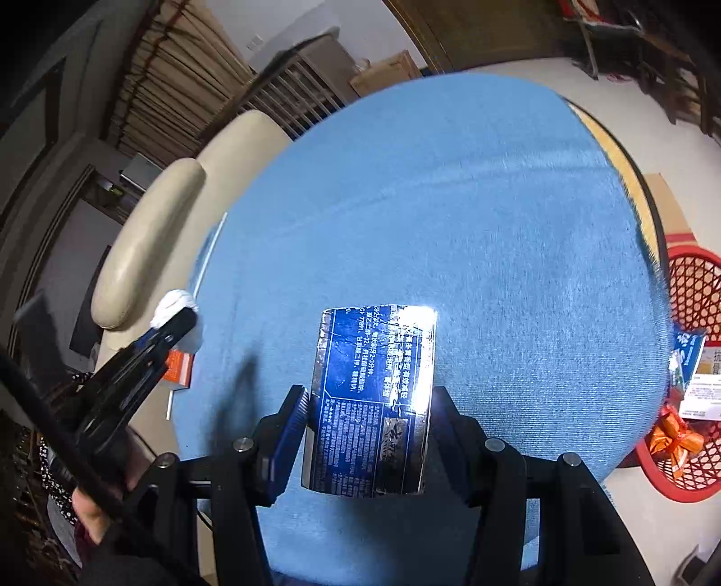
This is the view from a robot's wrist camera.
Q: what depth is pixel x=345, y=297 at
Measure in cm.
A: 25.9
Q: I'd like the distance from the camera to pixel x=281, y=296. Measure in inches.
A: 12.8
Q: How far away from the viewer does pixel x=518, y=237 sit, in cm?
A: 18.2
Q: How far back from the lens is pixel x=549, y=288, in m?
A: 0.155
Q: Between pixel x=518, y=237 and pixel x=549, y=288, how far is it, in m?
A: 0.049
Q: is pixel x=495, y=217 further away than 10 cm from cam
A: yes
